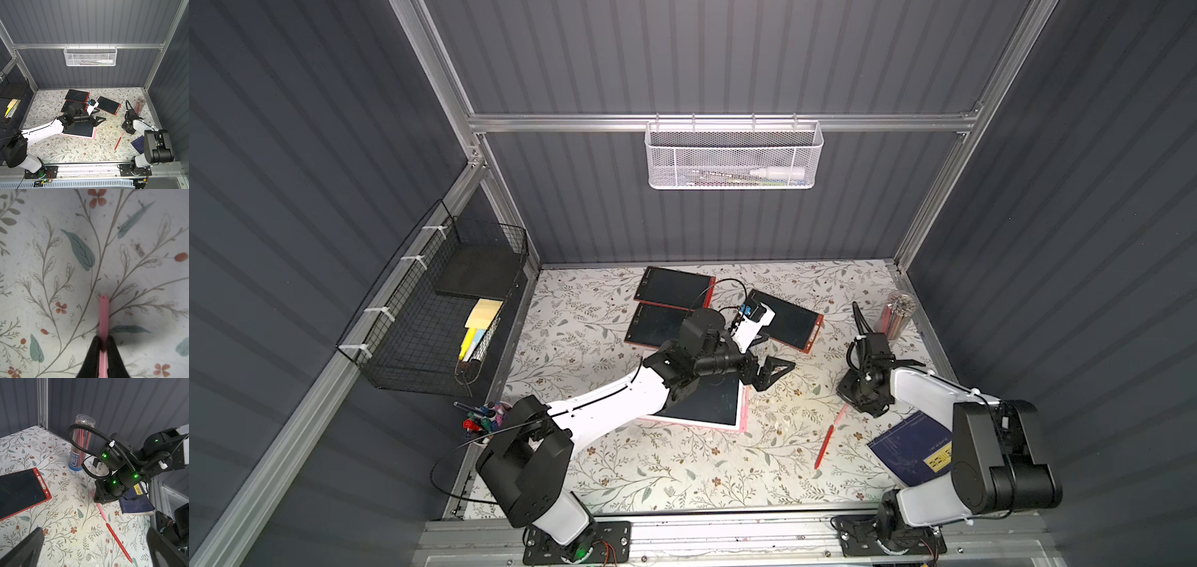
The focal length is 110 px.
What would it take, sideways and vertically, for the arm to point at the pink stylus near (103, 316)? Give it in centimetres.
left 0.1 cm, up 2.4 cm
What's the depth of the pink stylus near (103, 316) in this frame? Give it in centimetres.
8.8 cm
